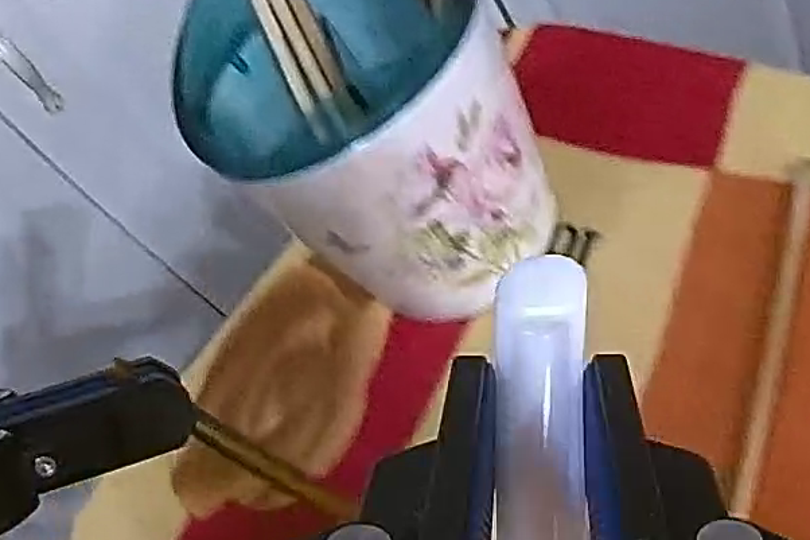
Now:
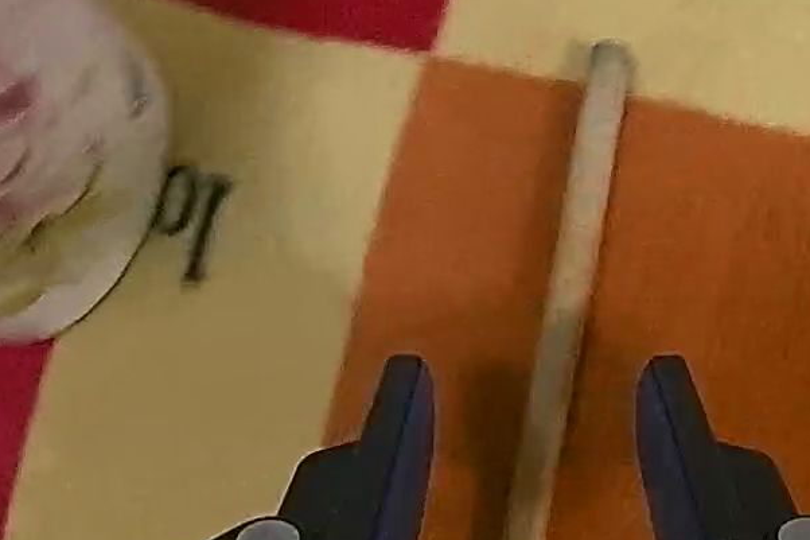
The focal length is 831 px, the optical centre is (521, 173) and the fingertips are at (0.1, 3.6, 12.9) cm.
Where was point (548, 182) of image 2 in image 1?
[775, 233]
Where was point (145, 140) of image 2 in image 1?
[548, 207]
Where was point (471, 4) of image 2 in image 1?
[734, 145]
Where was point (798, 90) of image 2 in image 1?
out of view
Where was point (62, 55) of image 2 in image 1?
[526, 145]
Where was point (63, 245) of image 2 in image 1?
[508, 249]
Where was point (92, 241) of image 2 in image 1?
[519, 252]
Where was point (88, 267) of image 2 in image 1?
[512, 267]
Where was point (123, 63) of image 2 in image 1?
[540, 162]
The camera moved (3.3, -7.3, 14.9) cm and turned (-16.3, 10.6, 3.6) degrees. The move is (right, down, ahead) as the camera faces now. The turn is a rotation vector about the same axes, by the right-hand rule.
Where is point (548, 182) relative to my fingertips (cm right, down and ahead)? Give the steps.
Same point in image 1: (775, 233)
Lens distortion: small
With the camera's turn undone = (775, 233) rotated by (16.3, -10.6, -3.6) degrees = (613, -16)
Shift in y = -16 - 182 = -198 px
Pixels from centre = -16 - 173 = -189 px
Depth = (focal length * move down - pixels from centre * move ahead) / shift = (831 * (-7.3) - (-189) * 14.9) / (-198) = (-6066.3 - (-2816.1)) / (-198) = -3250.2 / (-198) = 16.4 cm
Right of the camera = (x - centre x) * depth / focal length = (548 - 521) * 16.4 / 831 = 0.5 cm
Down from the camera = (y - centre y) * depth / focal length = (182 - 173) * 16.4 / 831 = 0.2 cm
Offset = (right, down, depth) - fingertips = (0.5, 0.2, 16.4) - (0.1, 3.6, 12.9) = (0.4, -3.4, 3.5) cm
Would closing now pinch that exact spot? no
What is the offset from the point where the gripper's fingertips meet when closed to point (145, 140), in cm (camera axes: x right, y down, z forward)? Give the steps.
Same point in image 1: (548, 207)
Lens distortion: too large to triangulate
Depth ~ 17.7 cm
Right of the camera ~ -8.6 cm
Down from the camera ~ -0.8 cm
Offset = (right, down, depth) - fingertips = (-8.6, -0.8, 17.7) - (0.1, 3.6, 12.9) = (-8.7, -4.4, 4.8) cm
Would closing now pinch that exact spot? no
